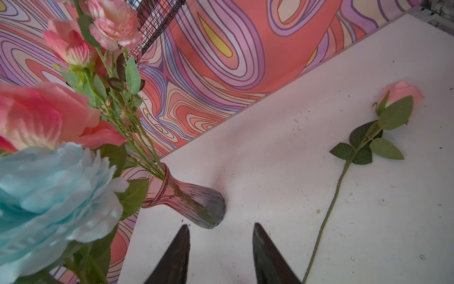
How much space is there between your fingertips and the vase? 32.5cm.
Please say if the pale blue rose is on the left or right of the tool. Left.
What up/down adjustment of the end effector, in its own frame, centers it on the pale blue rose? 2.4cm up.
